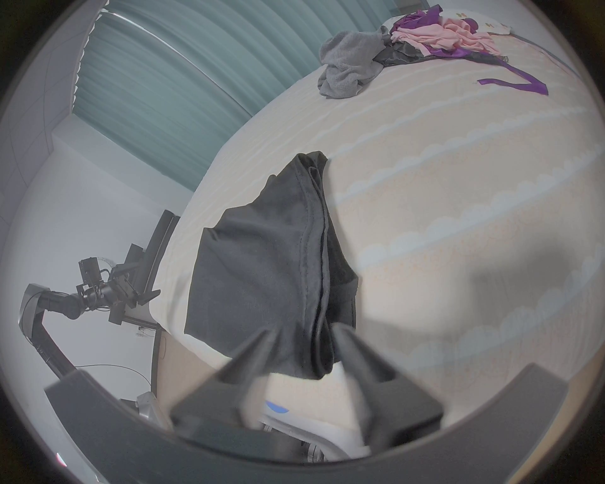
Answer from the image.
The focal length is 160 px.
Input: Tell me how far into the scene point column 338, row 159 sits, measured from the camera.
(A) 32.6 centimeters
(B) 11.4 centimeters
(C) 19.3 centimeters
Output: (C) 19.3 centimeters
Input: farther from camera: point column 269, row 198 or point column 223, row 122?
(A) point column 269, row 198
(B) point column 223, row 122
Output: (B) point column 223, row 122
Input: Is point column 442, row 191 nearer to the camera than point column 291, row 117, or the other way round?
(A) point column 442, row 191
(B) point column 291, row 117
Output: (A) point column 442, row 191
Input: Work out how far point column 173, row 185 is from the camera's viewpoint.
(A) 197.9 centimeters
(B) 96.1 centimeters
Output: (A) 197.9 centimeters
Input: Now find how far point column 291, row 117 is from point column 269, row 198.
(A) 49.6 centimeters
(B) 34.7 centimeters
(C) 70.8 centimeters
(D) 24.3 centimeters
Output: (B) 34.7 centimeters
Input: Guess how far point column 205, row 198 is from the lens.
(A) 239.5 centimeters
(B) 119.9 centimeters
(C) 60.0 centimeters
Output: (C) 60.0 centimeters
